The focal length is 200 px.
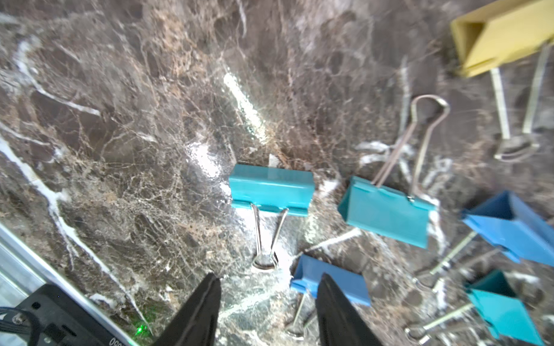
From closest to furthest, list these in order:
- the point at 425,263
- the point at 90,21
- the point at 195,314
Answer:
the point at 195,314 < the point at 90,21 < the point at 425,263

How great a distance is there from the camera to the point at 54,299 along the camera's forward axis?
0.557ft

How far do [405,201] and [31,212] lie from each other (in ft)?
0.902

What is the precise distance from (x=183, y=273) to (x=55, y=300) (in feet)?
0.402

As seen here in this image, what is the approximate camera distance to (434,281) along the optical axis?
0.515 ft

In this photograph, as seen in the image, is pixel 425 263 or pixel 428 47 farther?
pixel 425 263

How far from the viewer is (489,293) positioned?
144 mm

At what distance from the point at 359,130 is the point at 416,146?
1.42 inches

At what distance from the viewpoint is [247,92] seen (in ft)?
0.390

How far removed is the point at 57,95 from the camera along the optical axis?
122 mm

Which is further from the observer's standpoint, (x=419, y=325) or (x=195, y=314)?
(x=419, y=325)

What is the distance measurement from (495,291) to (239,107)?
204 millimetres

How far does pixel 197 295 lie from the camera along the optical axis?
2.99 inches

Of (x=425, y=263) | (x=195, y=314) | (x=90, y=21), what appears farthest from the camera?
(x=425, y=263)

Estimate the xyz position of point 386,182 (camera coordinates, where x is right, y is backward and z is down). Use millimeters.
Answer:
(71, -134, 5)

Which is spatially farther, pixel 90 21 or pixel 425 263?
pixel 425 263

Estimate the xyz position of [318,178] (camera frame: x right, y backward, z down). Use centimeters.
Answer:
(2.7, -13.5, 0.3)

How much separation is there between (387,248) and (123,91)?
0.202m

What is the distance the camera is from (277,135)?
12.7cm

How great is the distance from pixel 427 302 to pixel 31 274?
0.338 metres

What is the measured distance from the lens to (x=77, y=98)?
0.401 ft

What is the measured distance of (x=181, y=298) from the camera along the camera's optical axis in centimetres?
17.3

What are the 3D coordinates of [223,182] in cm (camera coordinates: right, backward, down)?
(-3.7, -13.8, 0.6)
